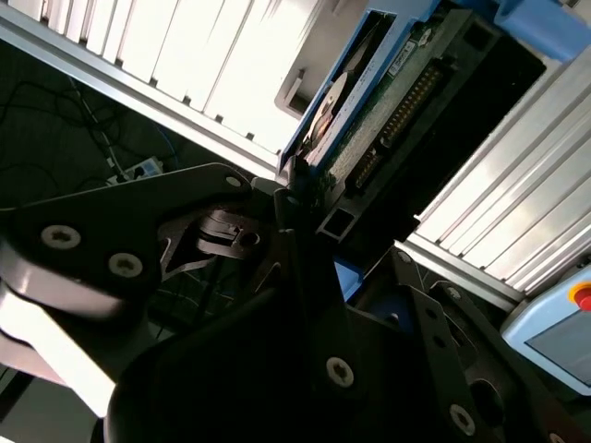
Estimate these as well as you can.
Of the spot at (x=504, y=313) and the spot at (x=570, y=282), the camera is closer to the spot at (x=570, y=282).
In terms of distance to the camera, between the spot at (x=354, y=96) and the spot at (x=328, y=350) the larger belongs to the spot at (x=354, y=96).
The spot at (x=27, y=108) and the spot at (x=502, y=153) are 150.6 cm apart.
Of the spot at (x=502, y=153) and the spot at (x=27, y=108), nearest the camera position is the spot at (x=502, y=153).
